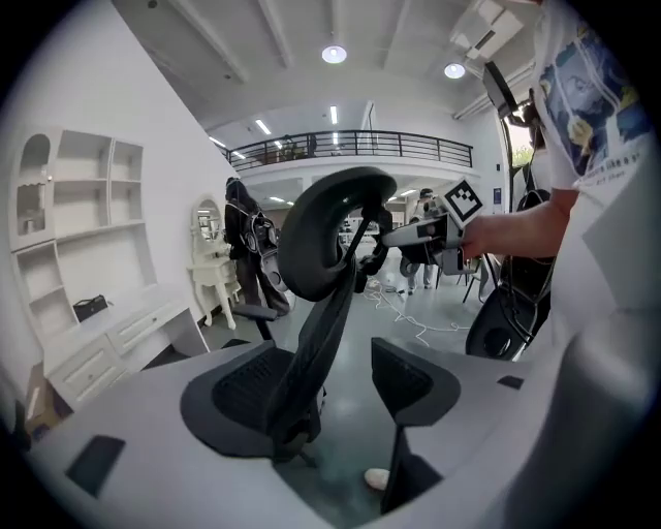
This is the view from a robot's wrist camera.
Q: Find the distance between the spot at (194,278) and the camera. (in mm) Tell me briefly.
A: The range from the camera to the spot at (194,278) is 1431 millimeters.
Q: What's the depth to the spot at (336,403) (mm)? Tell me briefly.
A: The distance between the lens and the spot at (336,403) is 820 millimeters.
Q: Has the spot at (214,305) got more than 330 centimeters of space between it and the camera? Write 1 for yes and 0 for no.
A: 0
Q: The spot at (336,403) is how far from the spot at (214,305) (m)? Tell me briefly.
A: The spot at (214,305) and the spot at (336,403) sit about 1.835 meters from each other.
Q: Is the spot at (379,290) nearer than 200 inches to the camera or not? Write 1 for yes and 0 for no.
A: 1
